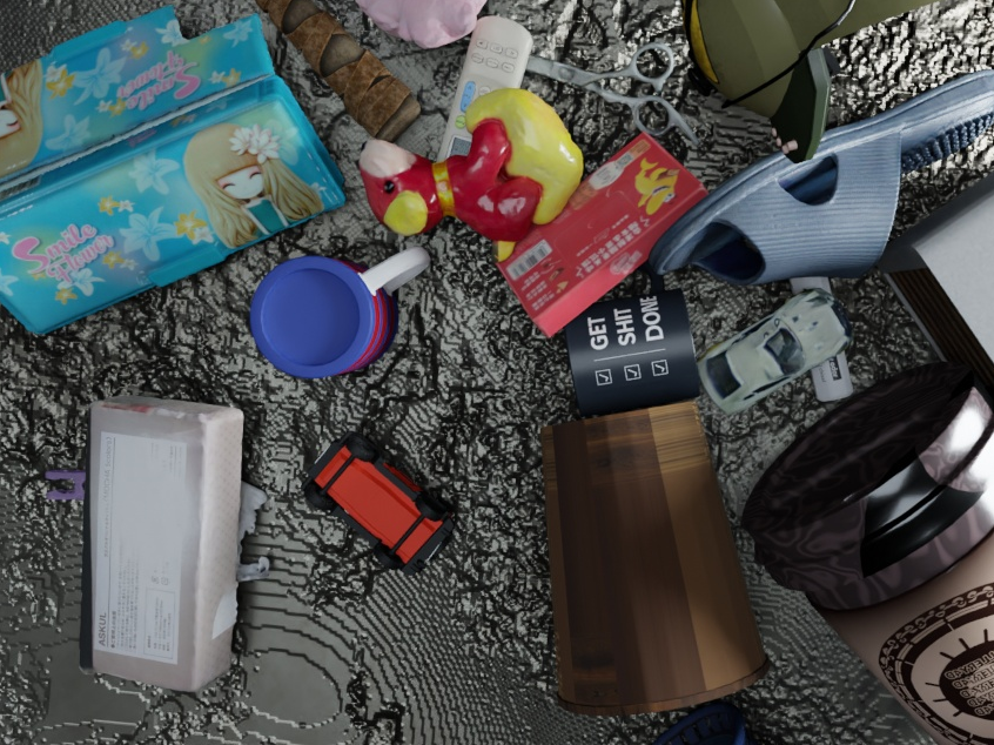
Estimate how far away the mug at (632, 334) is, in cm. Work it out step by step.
Edges: (646, 270), (671, 403)
Real size: about 8.8 cm
Apparent size = sqrt((671 - 646)^2 + (403 - 270)^2) = 135 px
Focal length: about 1080 px
Distance = focal length * real size / apparent size = 1080 * 8.8 / 135 = 70.4 cm
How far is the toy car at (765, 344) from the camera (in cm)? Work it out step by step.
Edges: (705, 391), (843, 310)
Real size: about 10.4 cm
Apparent size = sqrt((843 - 705)^2 + (391 - 310)^2) = 160 px
Distance = focal length * real size / apparent size = 1080 * 10.4 / 160 = 70.2 cm
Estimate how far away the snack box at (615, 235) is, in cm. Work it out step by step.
Edges: (522, 307), (678, 161)
Real size: about 13.6 cm
Apparent size = sqrt((678 - 522)^2 + (307 - 161)^2) = 214 px
Distance = focal length * real size / apparent size = 1080 * 13.6 / 214 = 68.6 cm
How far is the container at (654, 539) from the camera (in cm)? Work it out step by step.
Edges: (654, 408), (654, 713)
Real size: about 19.0 cm
Apparent size = 713 - 408 = 305 px
Distance = focal length * real size / apparent size = 1080 * 19.0 / 305 = 67.3 cm
